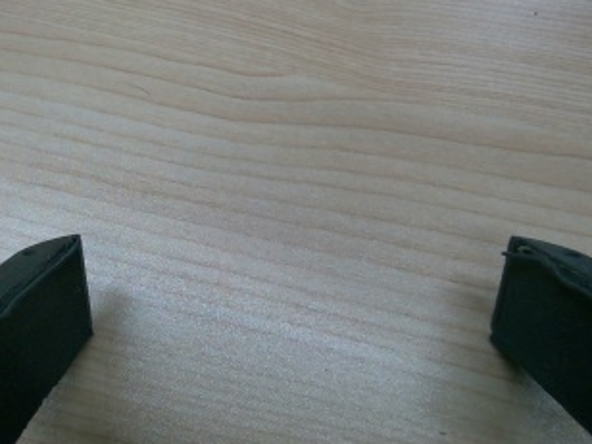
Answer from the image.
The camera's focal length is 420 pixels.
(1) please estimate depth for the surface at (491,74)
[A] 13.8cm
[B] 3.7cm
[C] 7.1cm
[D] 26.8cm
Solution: [A] 13.8cm
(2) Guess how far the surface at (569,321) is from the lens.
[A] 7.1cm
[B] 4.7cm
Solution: [A] 7.1cm
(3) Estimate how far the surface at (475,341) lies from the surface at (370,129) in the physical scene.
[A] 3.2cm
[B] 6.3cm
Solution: [B] 6.3cm
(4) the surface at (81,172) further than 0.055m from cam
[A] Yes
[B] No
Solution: [A] Yes
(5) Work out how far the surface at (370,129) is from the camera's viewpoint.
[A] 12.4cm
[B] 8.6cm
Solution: [A] 12.4cm
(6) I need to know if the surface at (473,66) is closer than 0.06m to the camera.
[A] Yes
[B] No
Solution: [B] No
